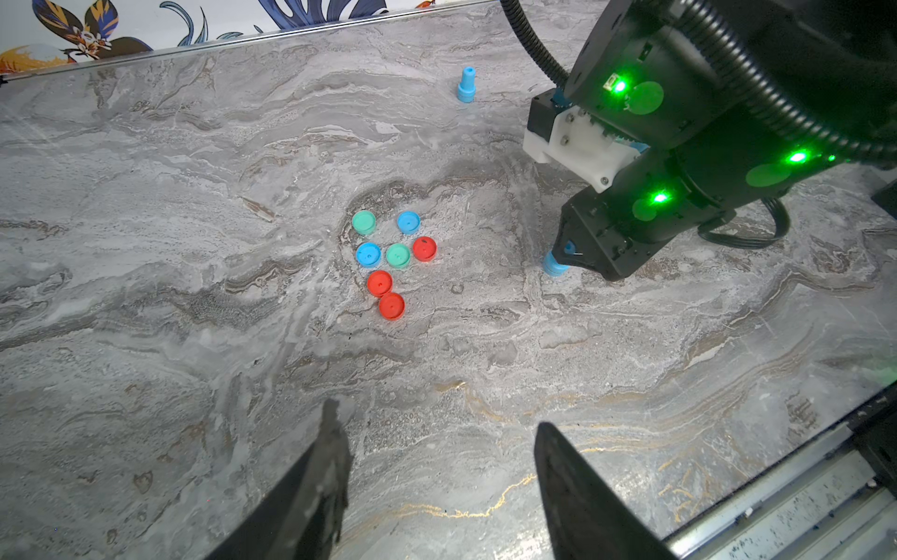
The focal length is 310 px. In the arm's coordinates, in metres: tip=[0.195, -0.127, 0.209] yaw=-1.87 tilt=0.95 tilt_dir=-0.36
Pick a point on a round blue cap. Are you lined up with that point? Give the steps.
Round blue cap: pixel (369, 254)
Where the gripper would land if lowered vertically: (422, 439)
Error right in the image ~ -0.062 m
Error up in the image ~ 0.166 m
Image right, in the arm's axes = (cos(yaw), sin(yaw)) = (cos(-1.87), sin(-1.87)) = (-0.295, -0.956)
Image up, in the arm's axes = (-sin(yaw), cos(yaw)) = (0.956, -0.295)
Move = error right * image right + error up * image up = -0.062 * (-0.295, -0.956) + 0.166 * (0.956, -0.295) = (0.177, 0.010) m
Goal = tip + move = (0.195, -0.127) + (0.177, 0.010) = (0.372, -0.117) m
Distance to move = sqrt(0.177**2 + 0.010**2) = 0.177 m
Lined up (within 0.02 m)? 0.177 >= 0.02, so no
